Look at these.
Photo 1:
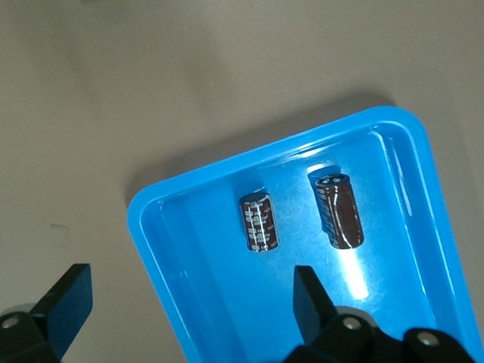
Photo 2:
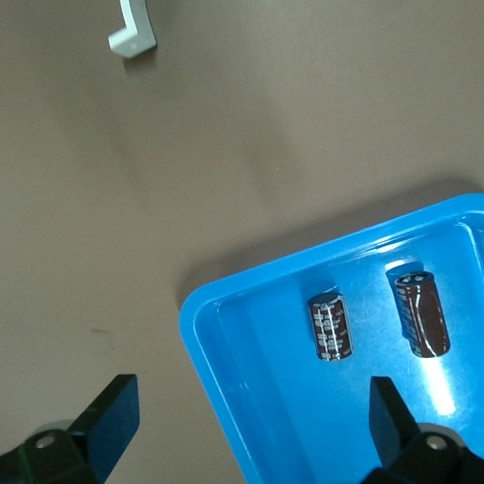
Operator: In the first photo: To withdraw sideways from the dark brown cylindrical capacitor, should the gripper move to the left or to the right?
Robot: left
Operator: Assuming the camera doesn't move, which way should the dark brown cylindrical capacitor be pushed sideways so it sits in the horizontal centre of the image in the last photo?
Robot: left
